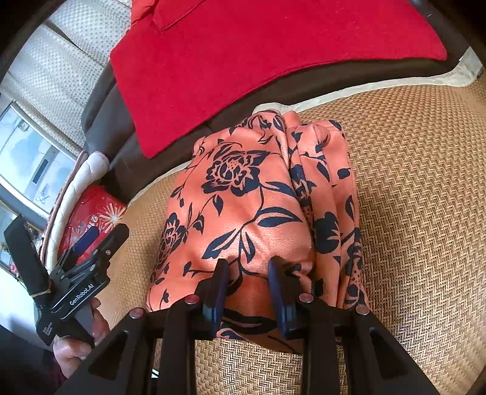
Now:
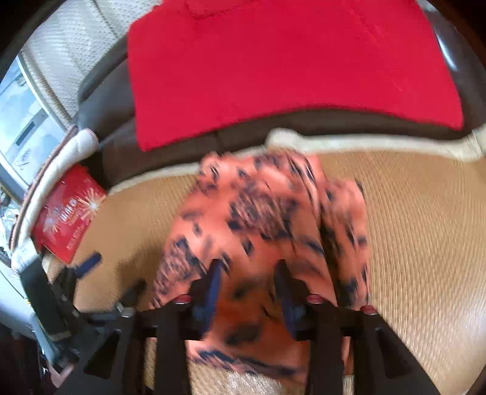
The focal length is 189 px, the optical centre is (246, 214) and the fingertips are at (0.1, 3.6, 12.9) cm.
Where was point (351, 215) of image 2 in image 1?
[322, 149]
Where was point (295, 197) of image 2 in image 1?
[264, 147]
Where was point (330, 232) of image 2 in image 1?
[300, 171]
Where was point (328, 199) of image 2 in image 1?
[295, 140]
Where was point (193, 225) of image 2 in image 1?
[179, 200]
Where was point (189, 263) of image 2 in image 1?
[177, 232]
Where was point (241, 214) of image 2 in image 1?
[215, 176]
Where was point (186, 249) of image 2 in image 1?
[176, 221]
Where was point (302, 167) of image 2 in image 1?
[270, 120]
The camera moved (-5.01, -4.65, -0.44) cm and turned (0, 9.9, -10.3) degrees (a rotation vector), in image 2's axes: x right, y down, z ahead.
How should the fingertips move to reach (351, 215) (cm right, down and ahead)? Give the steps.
Match in image 1: (322, 149)
Lens distortion: significant, but it mostly cancels in the depth
Without the rotation = (322, 149) rotated by (0, -9.9, 10.3) degrees = (296, 164)
Disparity in x = 296 - 351 = -55 px
Pixels from centre = 296 - 246 = 50 px
Depth = (focal length * move right - pixels from centre * move ahead) / disparity = (189 * (-5.01) - 50 * (-0.44)) / (-55) = (-946.89 - (-22)) / (-55) = -924.89 / (-55) = 16.8 cm
Right of the camera ~ 10.5 cm
Down from the camera ~ 0.1 cm
From the fingertips = (right, down, depth) - fingertips = (10.5, 0.1, 16.8) - (0.1, 3.6, 12.9) = (10.4, -3.5, 3.9) cm
Between the fingers? no
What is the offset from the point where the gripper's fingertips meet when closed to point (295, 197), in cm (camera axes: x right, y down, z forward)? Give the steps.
Match in image 1: (264, 147)
Lens distortion: small
Without the rotation = (264, 147) rotated by (0, -9.9, 10.3) degrees = (243, 149)
Disparity in x = 243 - 295 = -52 px
Pixels from centre = 243 - 246 = -3 px
Depth = (focal length * move right - pixels from centre * move ahead) / disparity = (189 * (-5.01) - (-3) * (-0.44)) / (-52) = (-946.89 - 1.32) / (-52) = -948.21 / (-52) = 18.2 cm
Right of the camera ~ 4.9 cm
Down from the camera ~ -1.6 cm
From the fingertips = (right, down, depth) - fingertips = (4.9, -1.6, 18.2) - (0.1, 3.6, 12.9) = (4.8, -5.2, 5.3) cm
Between the fingers? no
